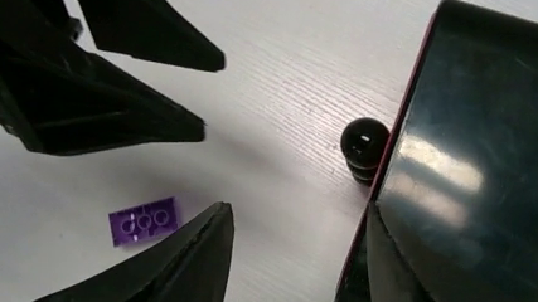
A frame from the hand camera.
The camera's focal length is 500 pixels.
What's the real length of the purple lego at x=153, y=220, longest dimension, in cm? Probably 6.4 cm.
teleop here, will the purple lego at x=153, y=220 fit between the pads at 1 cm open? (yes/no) no
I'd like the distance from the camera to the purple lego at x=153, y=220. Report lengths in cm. Around 44.4 cm.
